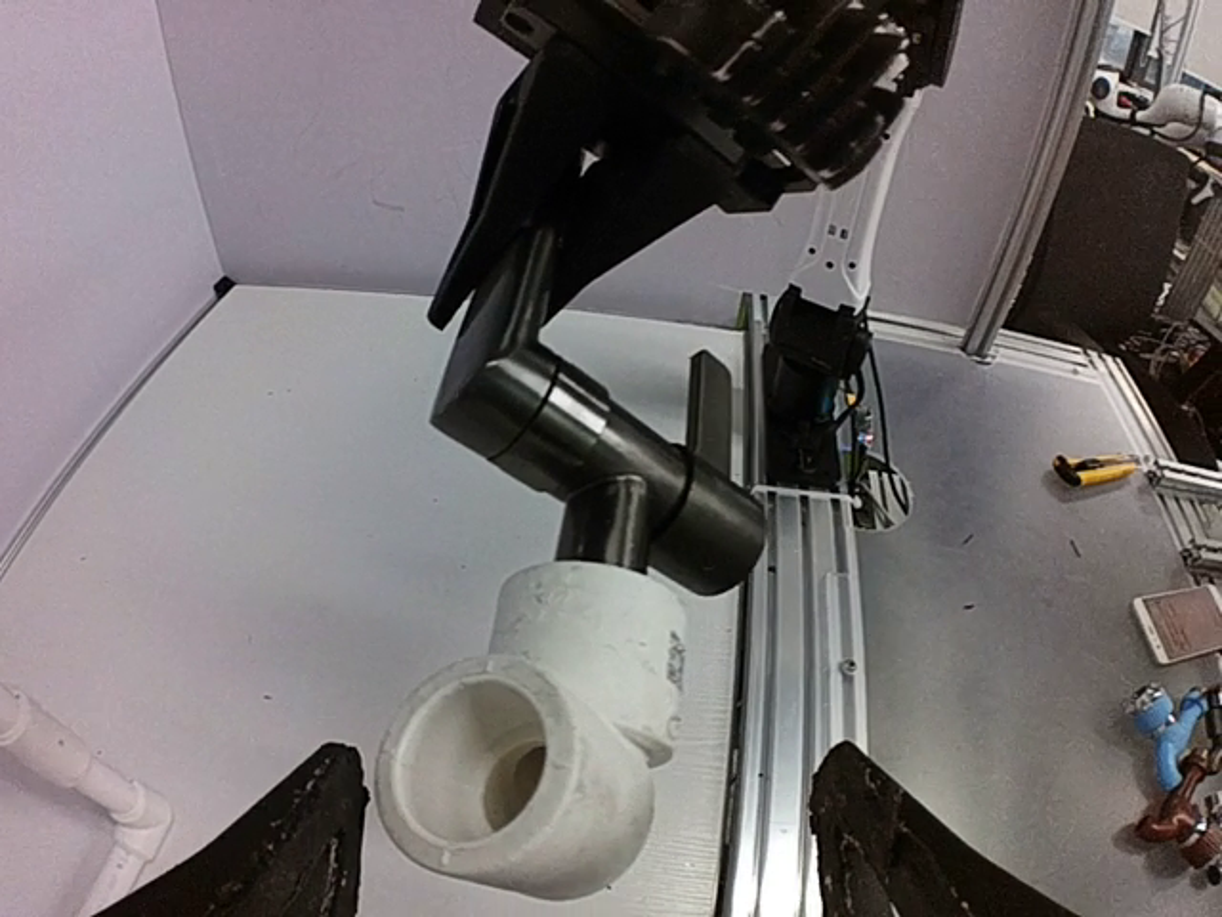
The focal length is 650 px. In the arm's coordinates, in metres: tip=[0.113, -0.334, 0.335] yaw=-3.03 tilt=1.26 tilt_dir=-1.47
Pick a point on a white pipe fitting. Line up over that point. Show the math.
White pipe fitting: pixel (510, 784)
Where the gripper would land: (596, 776)
Gap right in the picture ≈ -0.014 m
Gap up in the picture ≈ 0.001 m
Picture right, in the arm's axes = (cos(yaw), sin(yaw)) = (cos(-3.03), sin(-3.03)) = (-0.994, -0.111)
Picture up, in the arm's axes = (-sin(yaw), cos(yaw)) = (0.111, -0.994)
Move = gap right · picture right + gap up · picture up = -0.014 · (-0.994, -0.111) + 0.001 · (0.111, -0.994) = (0.014, 0.001) m
Target = tip + move = (0.113, -0.334) + (0.014, 0.001) = (0.127, -0.333) m
Distance to move = √(0.014² + 0.001²) = 0.014 m
Already lined up (within 0.02 m)? 0.014 < 0.02, so yes
